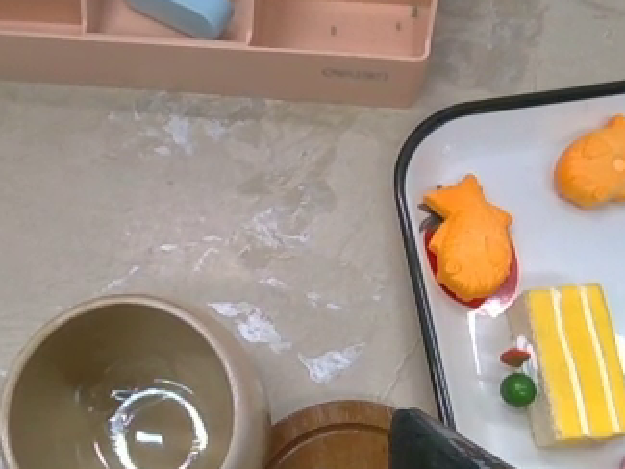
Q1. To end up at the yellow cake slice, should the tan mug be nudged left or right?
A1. right

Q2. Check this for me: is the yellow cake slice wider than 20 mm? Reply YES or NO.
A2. YES

